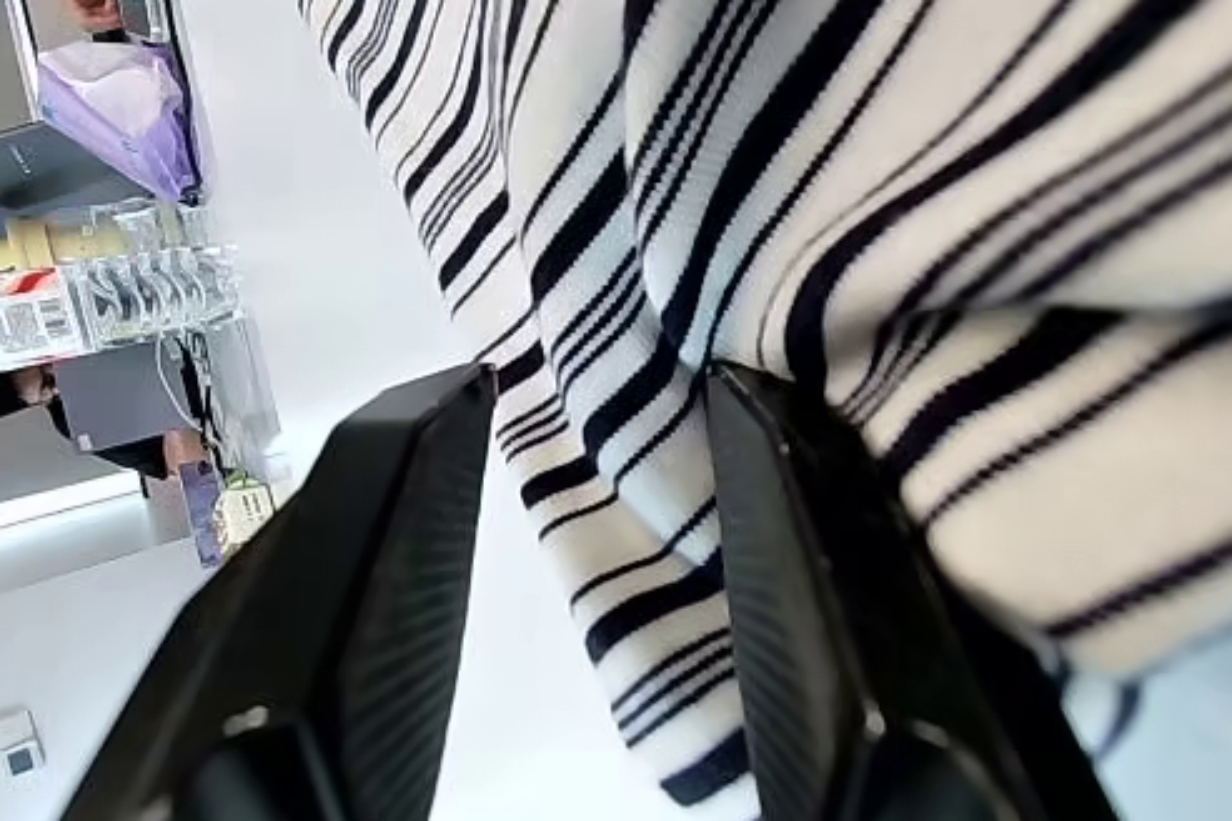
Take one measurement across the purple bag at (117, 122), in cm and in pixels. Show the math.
Physical size: about 9.8 cm
Opposite edges: (114, 44), (119, 172)
Apparent size = sqrt((119 - 114)^2 + (172 - 44)^2) = 128 px
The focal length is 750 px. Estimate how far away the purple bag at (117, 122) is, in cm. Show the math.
Depth = focal length * physical size / apparent size = 750 * 9.8 / 128 = 57.4 cm
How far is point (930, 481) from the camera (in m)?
0.063
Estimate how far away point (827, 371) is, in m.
0.073
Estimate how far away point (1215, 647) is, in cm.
5.6
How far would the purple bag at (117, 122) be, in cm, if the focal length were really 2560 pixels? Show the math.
Depth = focal length * physical size / apparent size = 2560 * 9.8 / 128 = 196.0 cm
